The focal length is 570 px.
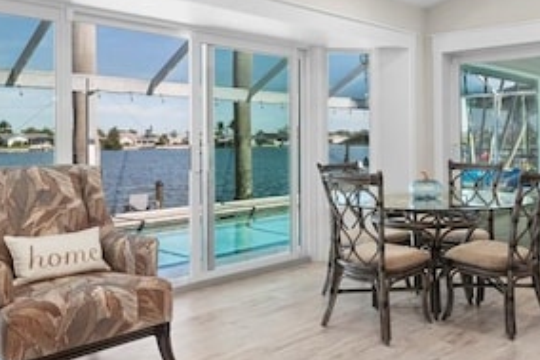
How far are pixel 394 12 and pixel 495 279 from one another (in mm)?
2840

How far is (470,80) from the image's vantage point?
5486 mm

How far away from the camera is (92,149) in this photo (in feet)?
14.1

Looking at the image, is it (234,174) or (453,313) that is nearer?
(453,313)

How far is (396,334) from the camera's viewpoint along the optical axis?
342 cm

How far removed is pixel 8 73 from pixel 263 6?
173cm

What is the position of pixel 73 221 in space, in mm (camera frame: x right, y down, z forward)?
(-1078, 221, 3404)

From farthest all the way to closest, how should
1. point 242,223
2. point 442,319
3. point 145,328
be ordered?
point 242,223
point 442,319
point 145,328

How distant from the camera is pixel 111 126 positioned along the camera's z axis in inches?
173

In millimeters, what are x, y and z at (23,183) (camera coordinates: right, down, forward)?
(-1317, 7, 3329)

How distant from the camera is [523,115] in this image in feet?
16.8

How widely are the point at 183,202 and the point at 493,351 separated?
2.65m

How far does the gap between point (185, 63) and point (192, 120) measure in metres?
0.47

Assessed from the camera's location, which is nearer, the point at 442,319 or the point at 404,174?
the point at 442,319

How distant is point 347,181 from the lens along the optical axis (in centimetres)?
338

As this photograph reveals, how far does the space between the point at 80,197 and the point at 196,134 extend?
4.54 ft

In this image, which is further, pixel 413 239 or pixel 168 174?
pixel 168 174

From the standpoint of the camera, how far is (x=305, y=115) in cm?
537

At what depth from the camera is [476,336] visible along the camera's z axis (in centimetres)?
332

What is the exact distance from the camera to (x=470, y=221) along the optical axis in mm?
3627

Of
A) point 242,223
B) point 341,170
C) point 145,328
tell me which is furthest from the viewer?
point 242,223

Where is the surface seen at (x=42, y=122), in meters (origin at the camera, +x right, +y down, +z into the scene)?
(-1.46, -0.39, 3.94)

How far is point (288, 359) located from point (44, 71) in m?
2.41
